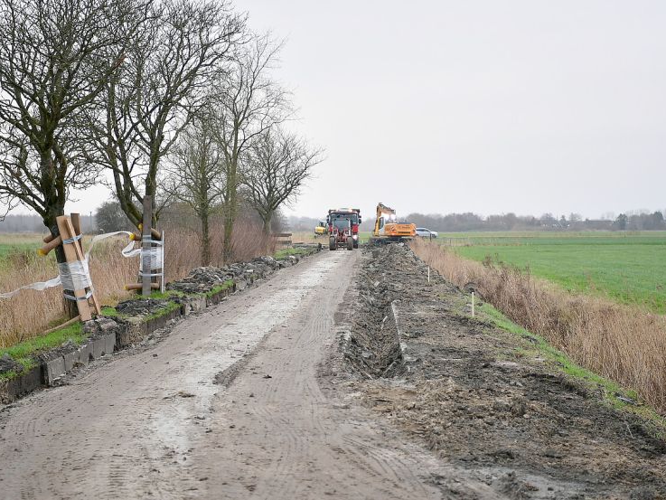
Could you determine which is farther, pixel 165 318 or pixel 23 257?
pixel 23 257

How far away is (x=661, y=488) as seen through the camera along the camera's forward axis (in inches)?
194

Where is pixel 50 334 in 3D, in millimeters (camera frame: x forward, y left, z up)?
(10765, 4532, -1349)

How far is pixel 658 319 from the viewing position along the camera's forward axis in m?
15.1

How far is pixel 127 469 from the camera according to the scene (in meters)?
5.29

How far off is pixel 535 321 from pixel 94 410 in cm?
1321

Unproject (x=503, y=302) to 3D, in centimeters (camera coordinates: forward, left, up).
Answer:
(2065, -534, -164)

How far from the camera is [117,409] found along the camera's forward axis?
23.7 feet

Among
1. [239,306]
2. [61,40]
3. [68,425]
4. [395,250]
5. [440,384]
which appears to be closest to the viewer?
[68,425]

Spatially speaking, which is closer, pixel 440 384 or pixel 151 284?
pixel 440 384

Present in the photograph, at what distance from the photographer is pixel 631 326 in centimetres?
1349

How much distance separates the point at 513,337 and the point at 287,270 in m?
16.5

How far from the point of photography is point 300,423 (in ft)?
21.9

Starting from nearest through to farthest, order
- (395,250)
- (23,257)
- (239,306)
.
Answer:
(239,306) → (23,257) → (395,250)

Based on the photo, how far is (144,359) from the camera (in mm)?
10147

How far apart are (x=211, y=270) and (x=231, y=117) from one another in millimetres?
13164

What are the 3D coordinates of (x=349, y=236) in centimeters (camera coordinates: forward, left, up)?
(5127, -126, 104)

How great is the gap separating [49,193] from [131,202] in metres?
7.52

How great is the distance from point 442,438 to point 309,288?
1435cm

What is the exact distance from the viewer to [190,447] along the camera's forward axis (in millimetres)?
5867

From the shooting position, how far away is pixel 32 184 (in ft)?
39.9

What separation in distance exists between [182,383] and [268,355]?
2.09 m

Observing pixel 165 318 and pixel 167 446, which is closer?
pixel 167 446
